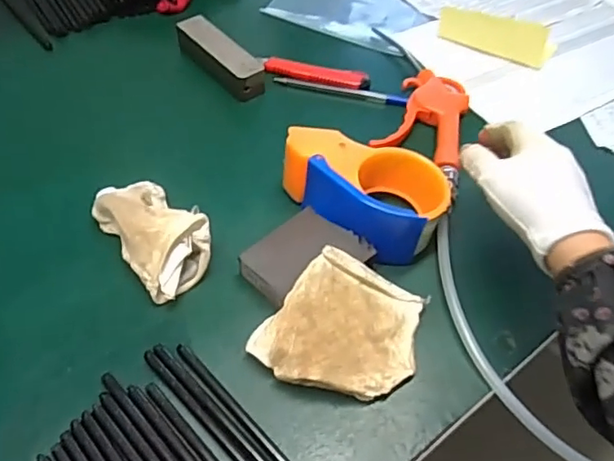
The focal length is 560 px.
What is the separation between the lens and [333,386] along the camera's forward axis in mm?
365

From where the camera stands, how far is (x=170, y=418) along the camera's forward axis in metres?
0.365

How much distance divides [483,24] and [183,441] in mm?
531

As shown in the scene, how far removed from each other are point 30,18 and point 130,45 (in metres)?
0.124

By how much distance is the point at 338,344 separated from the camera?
1.248 ft

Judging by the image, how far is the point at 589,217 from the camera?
0.342m

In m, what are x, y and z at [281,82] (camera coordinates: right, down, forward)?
(-0.027, -0.158, 0.597)

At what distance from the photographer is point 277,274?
1.366 ft

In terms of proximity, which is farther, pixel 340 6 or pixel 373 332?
pixel 340 6

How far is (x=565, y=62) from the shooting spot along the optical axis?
637mm

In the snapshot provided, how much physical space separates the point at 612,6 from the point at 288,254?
586 millimetres

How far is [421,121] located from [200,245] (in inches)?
10.34

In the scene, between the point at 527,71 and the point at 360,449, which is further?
the point at 527,71

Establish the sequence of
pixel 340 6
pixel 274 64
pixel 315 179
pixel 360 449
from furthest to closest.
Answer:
pixel 340 6, pixel 274 64, pixel 315 179, pixel 360 449

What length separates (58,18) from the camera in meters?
0.648

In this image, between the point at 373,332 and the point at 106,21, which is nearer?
the point at 373,332

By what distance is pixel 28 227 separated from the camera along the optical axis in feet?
1.562

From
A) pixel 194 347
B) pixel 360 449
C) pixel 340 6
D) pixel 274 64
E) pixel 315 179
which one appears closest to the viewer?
pixel 360 449

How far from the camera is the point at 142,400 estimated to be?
371mm

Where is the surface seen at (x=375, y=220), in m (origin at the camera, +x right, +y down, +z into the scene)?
(0.053, -0.008, 0.435)

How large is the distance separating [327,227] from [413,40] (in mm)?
331

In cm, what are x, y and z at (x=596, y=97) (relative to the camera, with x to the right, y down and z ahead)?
(30.8, -14.1, 59.8)

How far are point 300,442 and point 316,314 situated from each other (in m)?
0.085
